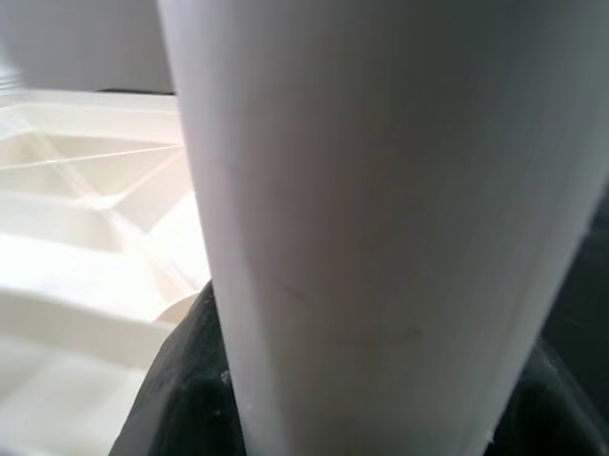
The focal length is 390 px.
the spot at pixel [340, 59] z distance from camera ... 3.9cm.
camera proximity the spot at pixel [225, 408] vs the spot at pixel [502, 70] ... The spot at pixel [502, 70].
camera-to-spot at pixel [214, 379] distance ... 6.0cm.
the spot at pixel [589, 101] depth ... 4.5cm.
the spot at pixel [378, 149] depth (from camera) ... 4.2cm.
